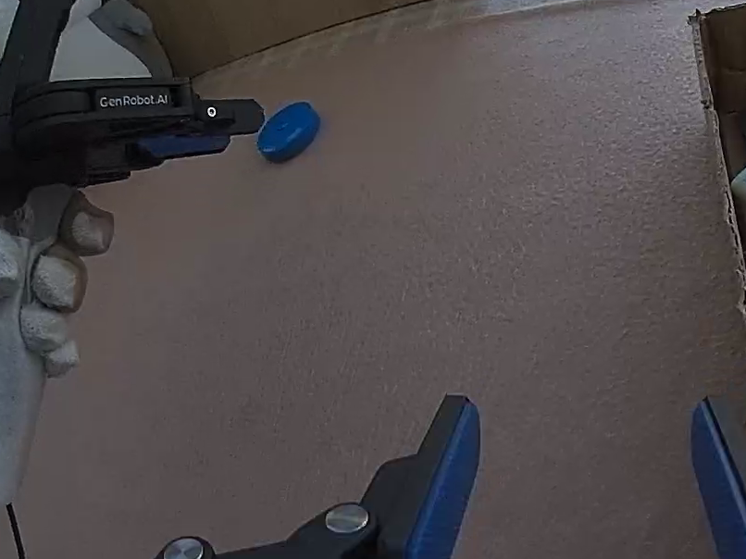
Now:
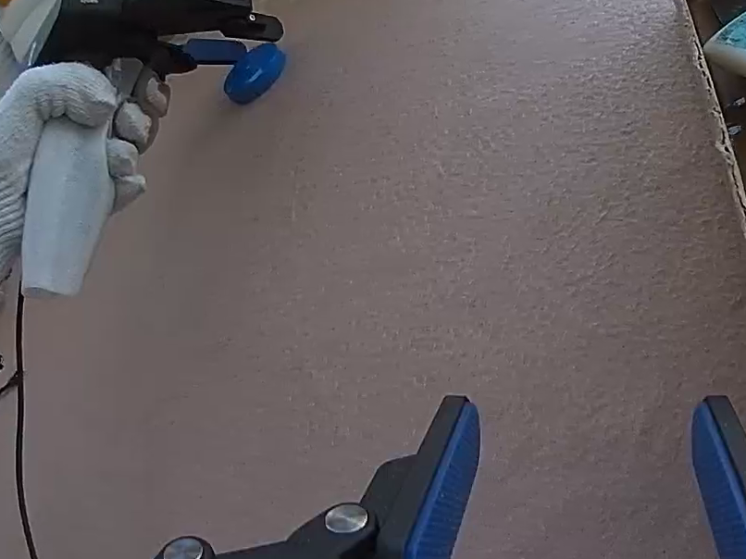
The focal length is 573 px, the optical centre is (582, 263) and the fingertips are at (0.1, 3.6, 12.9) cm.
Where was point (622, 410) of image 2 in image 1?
[630, 516]
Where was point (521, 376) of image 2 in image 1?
[540, 477]
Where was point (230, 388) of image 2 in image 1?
[256, 455]
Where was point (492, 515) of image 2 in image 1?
out of view
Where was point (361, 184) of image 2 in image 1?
[393, 271]
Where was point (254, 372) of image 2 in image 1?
[281, 443]
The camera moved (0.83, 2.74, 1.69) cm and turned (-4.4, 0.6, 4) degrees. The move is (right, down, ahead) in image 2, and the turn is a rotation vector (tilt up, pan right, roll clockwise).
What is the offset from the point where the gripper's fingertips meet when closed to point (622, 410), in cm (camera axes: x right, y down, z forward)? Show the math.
Same point in image 1: (630, 516)
Lens distortion: too large to triangulate
Depth by eye ≈ 18.4 cm
Right of the camera = (x - centre x) * depth / focal length = (622 - 582) * 18.4 / 573 = 1.3 cm
Down from the camera = (y - centre y) * depth / focal length = (410 - 263) * 18.4 / 573 = 4.7 cm
Offset = (right, down, depth) - fingertips = (1.3, 4.7, 18.4) - (0.1, 3.6, 12.9) = (1.2, 1.1, 5.5) cm
Between the fingers? no
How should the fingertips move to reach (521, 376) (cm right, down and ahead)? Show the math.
Same point in image 1: (540, 477)
Lens distortion: too large to triangulate
Depth by eye ≈ 19.8 cm
Right of the camera = (x - centre x) * depth / focal length = (521 - 582) * 19.8 / 573 = -2.1 cm
Down from the camera = (y - centre y) * depth / focal length = (376 - 263) * 19.8 / 573 = 3.9 cm
Offset = (right, down, depth) - fingertips = (-2.1, 3.9, 19.8) - (0.1, 3.6, 12.9) = (-2.2, 0.3, 6.9) cm
Between the fingers? no
